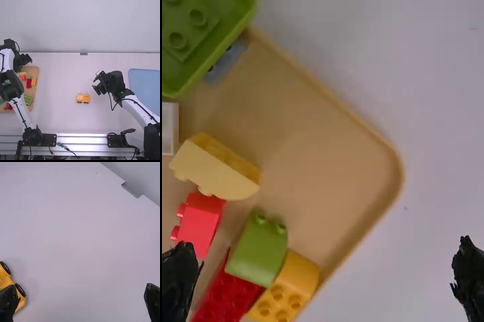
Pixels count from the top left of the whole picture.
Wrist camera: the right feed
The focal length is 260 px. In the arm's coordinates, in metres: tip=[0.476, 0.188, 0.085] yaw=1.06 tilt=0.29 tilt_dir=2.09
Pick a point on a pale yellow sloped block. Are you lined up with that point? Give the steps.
Pale yellow sloped block: pixel (216, 167)
Spot straight below the gripper: (302, 182)
Offset right in the image ≈ -0.052 m
Offset up in the image ≈ 0.020 m
Image right, in the arm's axes = (cos(yaw), sin(yaw)) = (cos(1.06), sin(1.06)) = (0.489, 0.872)
Image up, in the arm's axes = (-sin(yaw), cos(yaw)) = (-0.872, 0.489)
Move = offset right * image right + offset up * image up = -0.052 * (0.489, 0.872) + 0.020 * (-0.872, 0.489) = (-0.043, -0.036) m
New position = tip + move = (0.476, 0.188) + (-0.043, -0.036) = (0.433, 0.152) m
Length of the move = sqrt((-0.043)^2 + (-0.036)^2) = 0.056 m
Lined up (within 0.02 m)? 0.056 >= 0.02, so no
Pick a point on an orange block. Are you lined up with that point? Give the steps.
Orange block: pixel (287, 288)
Spot straight below the gripper: (302, 182)
Offset right in the image ≈ -0.015 m
Offset up in the image ≈ -0.078 m
Image right, in the arm's axes = (cos(yaw), sin(yaw)) = (cos(1.06), sin(1.06)) = (0.489, 0.872)
Image up, in the arm's axes = (-sin(yaw), cos(yaw)) = (-0.872, 0.489)
Move = offset right * image right + offset up * image up = -0.015 * (0.489, 0.872) + (-0.078) * (-0.872, 0.489) = (0.061, -0.051) m
New position = tip + move = (0.476, 0.188) + (0.061, -0.051) = (0.537, 0.137) m
Length of the move = sqrt(0.061^2 + (-0.051)^2) = 0.080 m
Lined up (within 0.02 m)? 0.080 >= 0.02, so no
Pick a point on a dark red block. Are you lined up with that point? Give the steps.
Dark red block: pixel (226, 295)
Spot straight below the gripper: (302, 182)
Offset right in the image ≈ -0.057 m
Offset up in the image ≈ -0.078 m
Image right, in the arm's axes = (cos(yaw), sin(yaw)) = (cos(1.06), sin(1.06)) = (0.489, 0.872)
Image up, in the arm's axes = (-sin(yaw), cos(yaw)) = (-0.872, 0.489)
Move = offset right * image right + offset up * image up = -0.057 * (0.489, 0.872) + (-0.078) * (-0.872, 0.489) = (0.040, -0.088) m
New position = tip + move = (0.476, 0.188) + (0.040, -0.088) = (0.516, 0.100) m
Length of the move = sqrt(0.040^2 + (-0.088)^2) = 0.097 m
Lined up (within 0.02 m)? 0.097 >= 0.02, so no
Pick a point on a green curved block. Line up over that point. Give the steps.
Green curved block: pixel (257, 251)
Spot straight below the gripper: (302, 182)
Offset right in the image ≈ -0.033 m
Offset up in the image ≈ -0.041 m
Image right, in the arm's axes = (cos(yaw), sin(yaw)) = (cos(1.06), sin(1.06)) = (0.489, 0.872)
Image up, in the arm's axes = (-sin(yaw), cos(yaw)) = (-0.872, 0.489)
Move = offset right * image right + offset up * image up = -0.033 * (0.489, 0.872) + (-0.041) * (-0.872, 0.489) = (0.020, -0.049) m
New position = tip + move = (0.476, 0.188) + (0.020, -0.049) = (0.496, 0.139) m
Length of the move = sqrt(0.020^2 + (-0.049)^2) = 0.053 m
Lined up before the move (within 0.02 m)? 0.053 >= 0.02, so no
